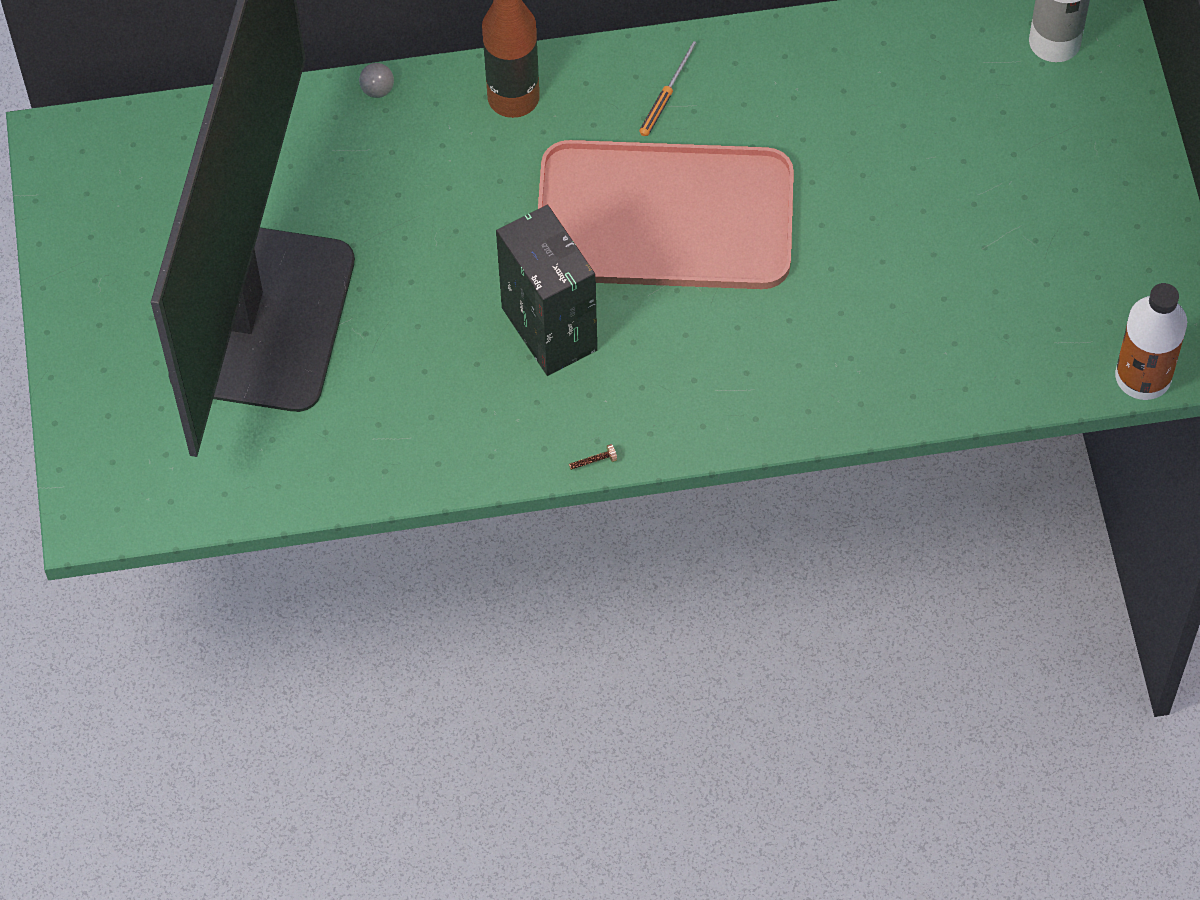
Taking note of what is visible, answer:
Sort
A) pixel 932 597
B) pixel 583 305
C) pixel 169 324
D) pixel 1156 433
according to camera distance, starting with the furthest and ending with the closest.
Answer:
pixel 932 597, pixel 1156 433, pixel 583 305, pixel 169 324

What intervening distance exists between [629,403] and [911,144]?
46.3 cm

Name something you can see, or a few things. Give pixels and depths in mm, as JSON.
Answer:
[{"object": "box", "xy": [547, 289], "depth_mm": 3535}, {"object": "bolt", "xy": [596, 458], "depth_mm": 3612}]

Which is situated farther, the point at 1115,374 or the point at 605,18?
the point at 605,18

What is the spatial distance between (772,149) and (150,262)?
0.709 meters

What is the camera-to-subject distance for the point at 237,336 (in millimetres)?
3691

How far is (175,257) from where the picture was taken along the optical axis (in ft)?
10.613

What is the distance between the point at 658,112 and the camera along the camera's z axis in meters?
3.823

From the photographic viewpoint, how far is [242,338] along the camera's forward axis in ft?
12.105

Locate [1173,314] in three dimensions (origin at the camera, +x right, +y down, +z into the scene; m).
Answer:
(0.602, -0.142, 3.530)

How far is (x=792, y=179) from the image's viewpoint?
3.773 metres

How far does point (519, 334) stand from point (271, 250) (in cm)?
29.7

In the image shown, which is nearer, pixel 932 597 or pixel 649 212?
pixel 649 212

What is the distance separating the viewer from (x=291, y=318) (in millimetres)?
3701

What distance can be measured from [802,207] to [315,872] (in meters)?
1.135

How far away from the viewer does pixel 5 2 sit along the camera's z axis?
160.71 inches

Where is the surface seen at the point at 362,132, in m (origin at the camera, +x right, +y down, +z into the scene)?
(-0.270, -0.361, 3.827)

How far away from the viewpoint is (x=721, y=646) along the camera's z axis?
14.579 feet
